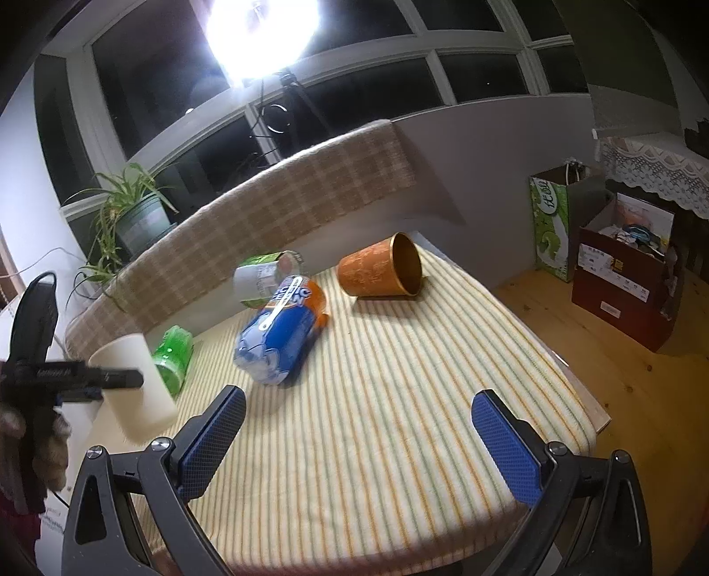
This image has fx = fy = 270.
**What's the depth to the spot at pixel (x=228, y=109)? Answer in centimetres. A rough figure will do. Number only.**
83

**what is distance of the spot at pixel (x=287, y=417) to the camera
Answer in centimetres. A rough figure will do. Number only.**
24

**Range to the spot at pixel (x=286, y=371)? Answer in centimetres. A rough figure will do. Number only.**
27

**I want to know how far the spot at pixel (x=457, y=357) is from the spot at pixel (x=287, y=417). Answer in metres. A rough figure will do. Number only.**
0.17

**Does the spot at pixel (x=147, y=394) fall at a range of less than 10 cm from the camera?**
Nope.

